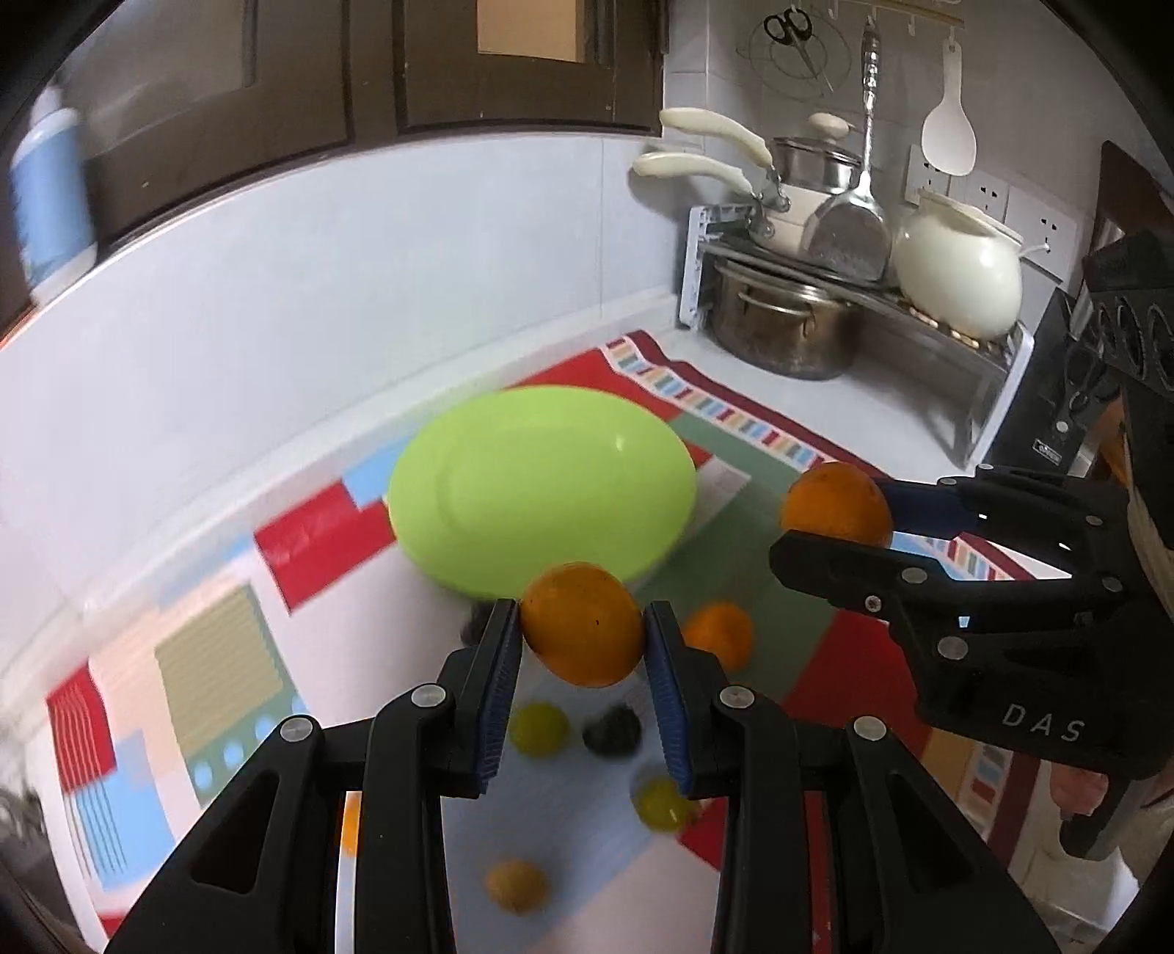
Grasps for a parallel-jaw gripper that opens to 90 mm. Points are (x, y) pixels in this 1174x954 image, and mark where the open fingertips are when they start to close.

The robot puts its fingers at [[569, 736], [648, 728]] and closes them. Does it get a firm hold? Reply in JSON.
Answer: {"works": true}

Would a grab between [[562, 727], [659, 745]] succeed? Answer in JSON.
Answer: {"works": true}

